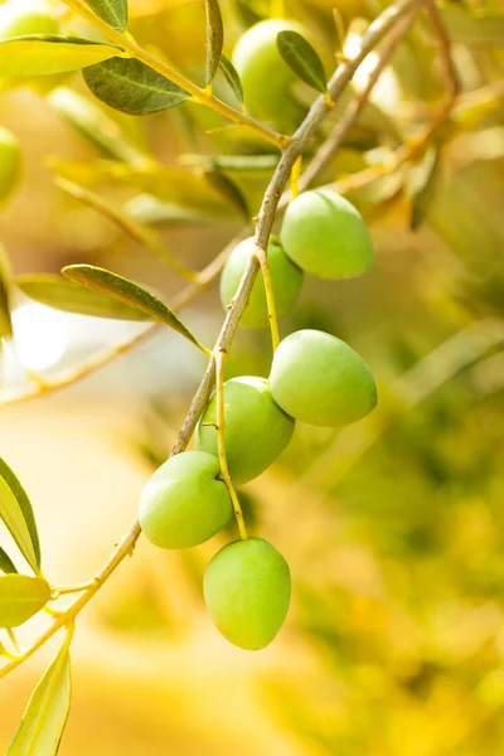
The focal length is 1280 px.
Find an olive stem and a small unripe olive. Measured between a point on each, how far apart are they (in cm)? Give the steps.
Olive stem: at (222, 442), depth ≈ 24.6 cm
Small unripe olive: at (248, 592), depth ≈ 24.9 cm
Offset across the image ≈ 3.0 cm
Depth offset = 24.9 − 24.6 = 0.3 cm
Total distance = √(offset across the image² + depth offset²) = √(3.0² + 0.3²) = 3.0 cm
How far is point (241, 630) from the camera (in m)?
0.250
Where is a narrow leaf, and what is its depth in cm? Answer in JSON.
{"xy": [127, 295], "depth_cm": 26.5}
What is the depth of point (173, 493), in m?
0.244
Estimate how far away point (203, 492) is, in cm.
24.7
